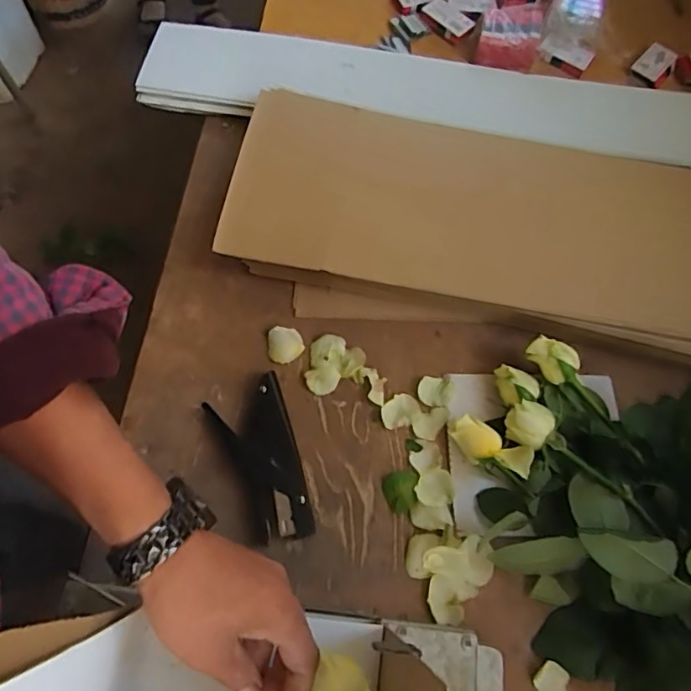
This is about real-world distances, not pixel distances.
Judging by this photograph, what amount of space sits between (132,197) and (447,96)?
106.4 cm

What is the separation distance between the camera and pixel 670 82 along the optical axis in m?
0.738

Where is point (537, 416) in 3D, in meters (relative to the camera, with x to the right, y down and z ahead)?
(0.176, 0.065, 0.513)

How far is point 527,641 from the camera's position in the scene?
48.8 centimetres

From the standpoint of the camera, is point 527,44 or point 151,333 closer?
point 151,333

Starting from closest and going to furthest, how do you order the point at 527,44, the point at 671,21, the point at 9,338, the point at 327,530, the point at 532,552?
1. the point at 9,338
2. the point at 532,552
3. the point at 327,530
4. the point at 527,44
5. the point at 671,21

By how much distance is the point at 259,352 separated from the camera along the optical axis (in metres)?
0.575

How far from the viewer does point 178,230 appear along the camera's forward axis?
24.38 inches

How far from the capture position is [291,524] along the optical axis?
497 mm

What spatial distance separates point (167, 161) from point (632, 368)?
4.372ft

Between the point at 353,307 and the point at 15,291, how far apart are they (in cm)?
33.9

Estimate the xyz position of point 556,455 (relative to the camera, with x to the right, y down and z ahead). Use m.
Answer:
(0.195, 0.101, 0.521)

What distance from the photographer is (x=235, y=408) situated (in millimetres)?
553

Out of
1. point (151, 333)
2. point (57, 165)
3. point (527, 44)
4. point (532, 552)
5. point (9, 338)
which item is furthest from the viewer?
point (57, 165)

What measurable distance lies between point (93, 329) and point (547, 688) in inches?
17.88

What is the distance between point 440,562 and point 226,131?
538 mm

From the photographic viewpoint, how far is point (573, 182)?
608mm

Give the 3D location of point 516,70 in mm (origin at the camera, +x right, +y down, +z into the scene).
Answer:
(226, -363, 719)

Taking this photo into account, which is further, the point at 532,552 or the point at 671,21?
the point at 671,21

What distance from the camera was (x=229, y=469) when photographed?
1.737 ft

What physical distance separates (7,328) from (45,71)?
1.591 metres

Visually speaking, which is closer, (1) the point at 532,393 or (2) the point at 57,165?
(1) the point at 532,393

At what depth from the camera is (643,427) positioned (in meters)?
0.498
